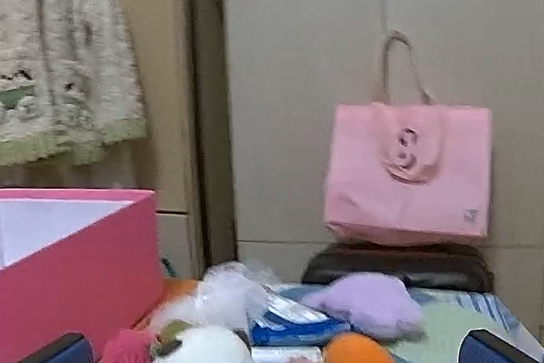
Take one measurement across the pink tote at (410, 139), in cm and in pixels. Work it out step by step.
Physical size: about 31.2 cm
Endpoints: (333, 134), (491, 145)
Apparent size = sqrt((491 - 333)^2 + (145 - 134)^2) = 158 px
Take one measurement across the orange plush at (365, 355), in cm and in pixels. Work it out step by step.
Physical size: about 4.6 cm
Endpoints: (324, 352), (391, 357)
Apparent size = sqrt((391 - 324)^2 + (357 - 352)^2) = 67 px
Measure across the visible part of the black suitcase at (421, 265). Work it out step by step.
Physical size: about 34.4 cm
Endpoints: (310, 260), (489, 269)
Apparent size = sqrt((489 - 310)^2 + (269 - 260)^2) = 179 px
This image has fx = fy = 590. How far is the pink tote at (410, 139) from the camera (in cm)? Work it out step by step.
Distance from the camera = focal length * physical size / apparent size = 590 * 31.2 / 158 = 116.5 cm
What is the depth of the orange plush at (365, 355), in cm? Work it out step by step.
Distance from the camera = focal length * physical size / apparent size = 590 * 4.6 / 67 = 40.5 cm
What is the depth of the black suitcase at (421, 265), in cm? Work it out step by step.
Distance from the camera = focal length * physical size / apparent size = 590 * 34.4 / 179 = 113.4 cm
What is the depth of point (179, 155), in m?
1.469
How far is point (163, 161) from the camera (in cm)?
148.7
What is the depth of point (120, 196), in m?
0.569
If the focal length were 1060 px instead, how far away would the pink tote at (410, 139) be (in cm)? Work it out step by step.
Distance from the camera = focal length * physical size / apparent size = 1060 * 31.2 / 158 = 209.3 cm
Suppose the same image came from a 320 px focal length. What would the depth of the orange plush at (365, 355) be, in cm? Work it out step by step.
Distance from the camera = focal length * physical size / apparent size = 320 * 4.6 / 67 = 22.0 cm
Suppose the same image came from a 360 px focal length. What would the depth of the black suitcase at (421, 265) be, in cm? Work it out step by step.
Distance from the camera = focal length * physical size / apparent size = 360 * 34.4 / 179 = 69.2 cm
